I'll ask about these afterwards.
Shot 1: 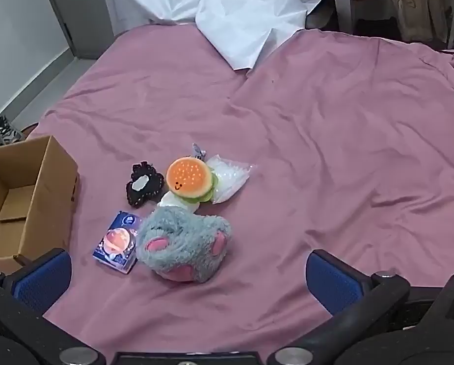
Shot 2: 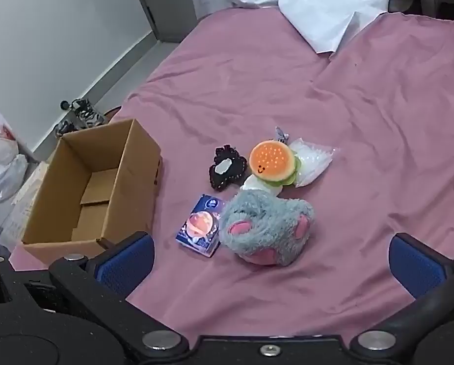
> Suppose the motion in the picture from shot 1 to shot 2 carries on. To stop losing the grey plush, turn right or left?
Right.
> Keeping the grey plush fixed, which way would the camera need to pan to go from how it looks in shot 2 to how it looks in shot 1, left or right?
Right.
